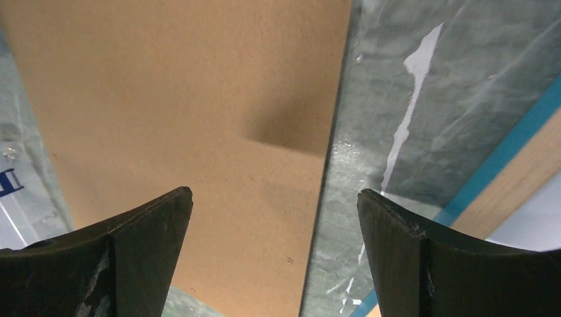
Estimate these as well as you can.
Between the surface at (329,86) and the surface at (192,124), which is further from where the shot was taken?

the surface at (192,124)

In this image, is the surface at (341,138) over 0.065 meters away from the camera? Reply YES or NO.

YES

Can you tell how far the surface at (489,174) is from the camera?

0.128 meters

